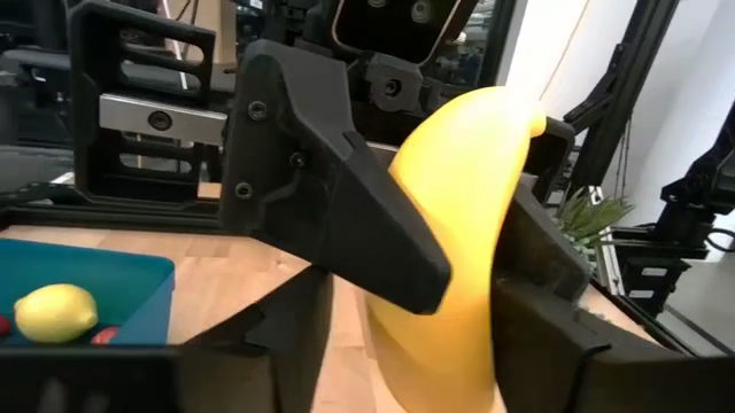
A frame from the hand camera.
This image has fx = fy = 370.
The segment joining the spot at pixel (95, 298) and the lemon near (52, 312) has a length of 3cm.
Going straight from the spot at pixel (175, 213) to the spot at pixel (477, 79) covers 331cm.
The spot at pixel (477, 79) sits 332cm from the camera.
Comparing how far the lemon near (52, 312) and the spot at pixel (467, 337) are from the camera, the nearer is the spot at pixel (467, 337).
